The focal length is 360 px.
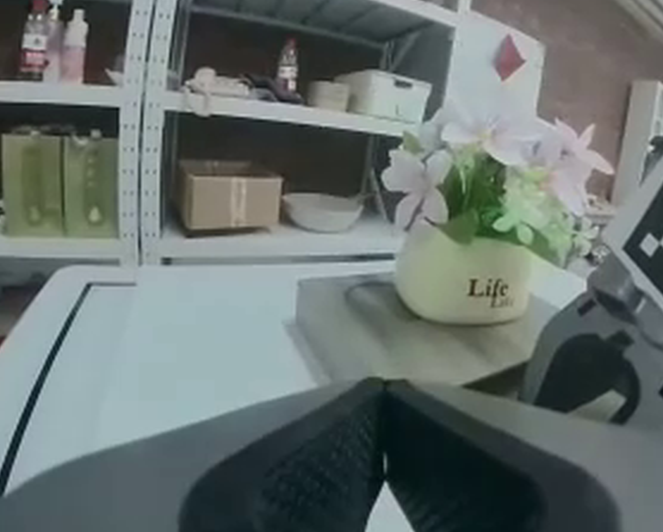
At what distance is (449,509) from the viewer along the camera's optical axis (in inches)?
3.22

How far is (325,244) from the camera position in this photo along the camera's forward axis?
1199mm

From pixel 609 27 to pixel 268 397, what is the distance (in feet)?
11.878

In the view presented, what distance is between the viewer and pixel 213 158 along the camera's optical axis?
155.9cm

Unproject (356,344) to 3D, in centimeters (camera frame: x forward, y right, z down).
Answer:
(26.3, 1.8, 5.8)

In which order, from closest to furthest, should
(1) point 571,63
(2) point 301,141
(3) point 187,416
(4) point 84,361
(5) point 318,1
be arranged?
1. (3) point 187,416
2. (4) point 84,361
3. (5) point 318,1
4. (2) point 301,141
5. (1) point 571,63

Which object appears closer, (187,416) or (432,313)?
(187,416)

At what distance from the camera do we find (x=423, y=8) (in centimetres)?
97.8

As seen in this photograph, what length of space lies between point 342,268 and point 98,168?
0.814 meters

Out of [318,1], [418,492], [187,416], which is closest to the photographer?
[418,492]

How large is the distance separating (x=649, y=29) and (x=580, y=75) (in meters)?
1.440

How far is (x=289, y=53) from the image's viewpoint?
1.039 meters

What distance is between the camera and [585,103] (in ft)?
7.402

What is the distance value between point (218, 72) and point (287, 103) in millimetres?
647

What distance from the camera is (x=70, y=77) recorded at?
817mm

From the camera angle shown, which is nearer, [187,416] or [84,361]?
[187,416]

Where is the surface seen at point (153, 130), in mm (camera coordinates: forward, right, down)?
(889, -488, -353)

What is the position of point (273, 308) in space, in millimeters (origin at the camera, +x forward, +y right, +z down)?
(394, -63, 47)

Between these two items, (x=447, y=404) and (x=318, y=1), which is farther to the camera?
(x=318, y=1)

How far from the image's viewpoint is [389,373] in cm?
23.3

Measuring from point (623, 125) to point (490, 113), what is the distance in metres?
3.672

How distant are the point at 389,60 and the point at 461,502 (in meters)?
1.798

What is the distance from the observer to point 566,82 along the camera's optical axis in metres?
2.111
